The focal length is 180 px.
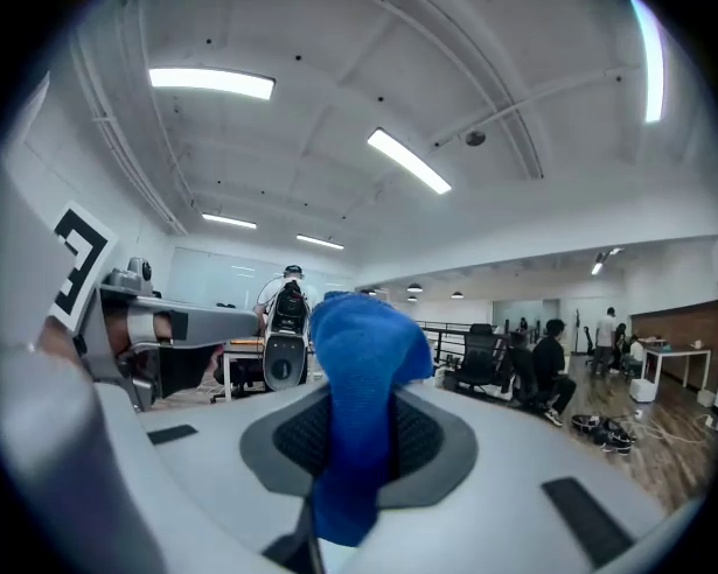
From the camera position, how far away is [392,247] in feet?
14.70

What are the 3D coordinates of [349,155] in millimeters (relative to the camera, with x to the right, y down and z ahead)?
(-173, -2215, 2583)

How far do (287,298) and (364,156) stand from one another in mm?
2663

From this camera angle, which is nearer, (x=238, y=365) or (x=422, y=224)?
(x=238, y=365)

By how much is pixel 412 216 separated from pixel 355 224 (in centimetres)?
159.3

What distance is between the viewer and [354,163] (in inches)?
108.76

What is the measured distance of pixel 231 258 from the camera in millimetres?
4062

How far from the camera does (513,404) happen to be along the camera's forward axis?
65.81 inches

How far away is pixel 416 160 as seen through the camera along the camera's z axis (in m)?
1.61

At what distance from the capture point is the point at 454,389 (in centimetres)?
239.3

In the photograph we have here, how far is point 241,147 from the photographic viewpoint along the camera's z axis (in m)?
2.30

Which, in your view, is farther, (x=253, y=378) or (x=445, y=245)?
(x=445, y=245)

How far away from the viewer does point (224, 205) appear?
363.6 cm

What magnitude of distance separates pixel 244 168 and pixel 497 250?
4824 millimetres

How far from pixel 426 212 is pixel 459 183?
3.393 ft

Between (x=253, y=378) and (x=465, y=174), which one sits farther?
(x=465, y=174)

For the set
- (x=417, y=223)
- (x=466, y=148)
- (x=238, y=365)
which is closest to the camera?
(x=238, y=365)

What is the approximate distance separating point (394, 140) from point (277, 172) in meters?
2.63

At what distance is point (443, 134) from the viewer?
6.098ft

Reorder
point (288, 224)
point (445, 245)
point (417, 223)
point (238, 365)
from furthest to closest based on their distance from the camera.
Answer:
point (288, 224) > point (417, 223) > point (445, 245) > point (238, 365)

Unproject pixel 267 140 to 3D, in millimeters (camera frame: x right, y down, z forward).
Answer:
(-1510, -2407, 2243)

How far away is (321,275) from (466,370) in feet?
14.51

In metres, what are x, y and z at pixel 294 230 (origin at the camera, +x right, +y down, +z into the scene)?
(-1.876, -1.654, 4.876)
